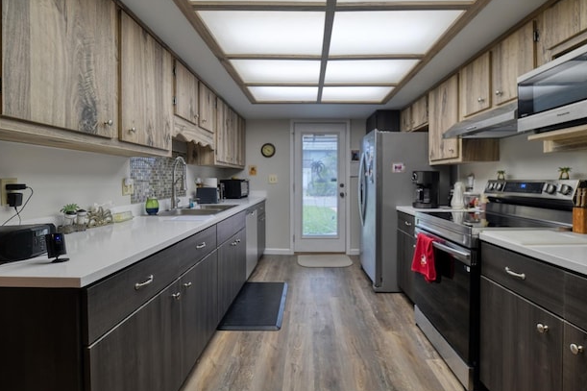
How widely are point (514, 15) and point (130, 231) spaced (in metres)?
2.46

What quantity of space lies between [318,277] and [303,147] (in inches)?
78.8

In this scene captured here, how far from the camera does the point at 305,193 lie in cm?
464

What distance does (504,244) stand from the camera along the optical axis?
54.2 inches

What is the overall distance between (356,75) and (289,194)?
2356 millimetres

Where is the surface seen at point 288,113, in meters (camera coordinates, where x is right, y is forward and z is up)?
(-0.06, 4.15, 1.13)

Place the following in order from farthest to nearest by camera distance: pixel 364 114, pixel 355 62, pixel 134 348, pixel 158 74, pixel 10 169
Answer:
pixel 364 114 > pixel 355 62 > pixel 158 74 > pixel 10 169 > pixel 134 348

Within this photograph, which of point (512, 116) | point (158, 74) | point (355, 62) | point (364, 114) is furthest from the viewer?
point (364, 114)

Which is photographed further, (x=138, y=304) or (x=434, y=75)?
(x=434, y=75)

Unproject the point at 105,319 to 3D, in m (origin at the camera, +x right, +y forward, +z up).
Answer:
(-0.59, 0.94, -0.39)

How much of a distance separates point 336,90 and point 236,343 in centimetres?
242

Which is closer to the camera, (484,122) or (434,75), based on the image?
(484,122)

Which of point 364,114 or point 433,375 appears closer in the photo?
point 433,375

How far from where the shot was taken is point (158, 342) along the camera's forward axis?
4.18 ft

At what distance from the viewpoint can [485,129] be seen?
195 cm

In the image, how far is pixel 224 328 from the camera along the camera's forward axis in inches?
92.0

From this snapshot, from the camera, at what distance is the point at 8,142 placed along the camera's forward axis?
4.27 ft

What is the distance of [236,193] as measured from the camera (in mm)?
4000

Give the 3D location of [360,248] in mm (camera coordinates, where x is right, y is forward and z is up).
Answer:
(861, 3844, -674)

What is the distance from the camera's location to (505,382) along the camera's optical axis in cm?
137

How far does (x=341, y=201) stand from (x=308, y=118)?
4.41 feet

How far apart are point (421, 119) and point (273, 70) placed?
1.74 meters

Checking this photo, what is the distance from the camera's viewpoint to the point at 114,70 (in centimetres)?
152
